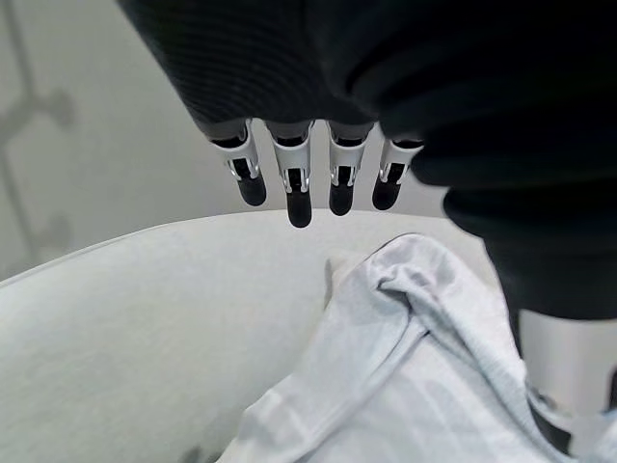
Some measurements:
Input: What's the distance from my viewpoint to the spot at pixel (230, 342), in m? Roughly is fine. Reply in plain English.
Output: The spot at pixel (230, 342) sits 0.31 m from the camera.
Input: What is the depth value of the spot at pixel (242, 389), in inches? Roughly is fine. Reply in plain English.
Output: The spot at pixel (242, 389) has a depth from the camera of 12 in.
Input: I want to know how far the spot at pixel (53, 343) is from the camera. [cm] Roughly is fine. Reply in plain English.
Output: Relative to the camera, the spot at pixel (53, 343) sits at a depth of 24 cm.
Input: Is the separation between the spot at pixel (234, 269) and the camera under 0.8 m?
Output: Yes.
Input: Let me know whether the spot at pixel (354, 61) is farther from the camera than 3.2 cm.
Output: Yes.
